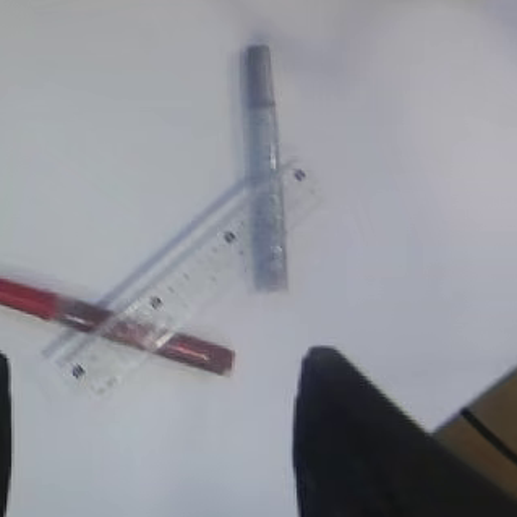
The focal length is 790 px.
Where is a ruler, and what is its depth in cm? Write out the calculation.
Pixel: (209, 256)
Endpoints: (61, 380), (310, 176)
Span in the image = sqrt((310 - 61)^2 + (380 - 176)^2) = 322 px
True span ≈ 16.7 cm
Distance from the camera = focal length * true span / span in the image = 790 * 16.7 / 322 = 41.0 cm
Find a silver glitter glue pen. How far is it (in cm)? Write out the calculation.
Pixel: (260, 106)
Endpoints: (257, 45), (271, 290)
Span in the image = sqrt((271 - 257)^2 + (290 - 45)^2) = 245 px
True span ≈ 12.7 cm
Distance from the camera = focal length * true span / span in the image = 790 * 12.7 / 245 = 41.0 cm
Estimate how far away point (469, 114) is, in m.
0.45
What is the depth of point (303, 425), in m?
0.11
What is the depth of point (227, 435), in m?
0.41
